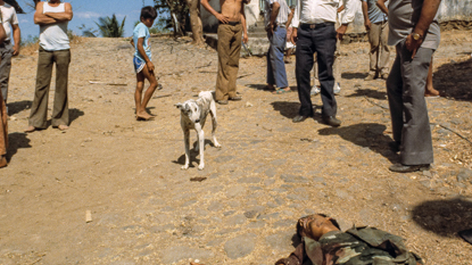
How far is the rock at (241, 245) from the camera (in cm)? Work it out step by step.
Edges: (224, 246), (254, 246)
Real span: about 20.3 cm
Span in the image = 254 - 224 = 30 px
Focal length: about 420 px
Depth = focal length * real span / span in the image = 420 * 20.3 / 30 = 284.2 cm
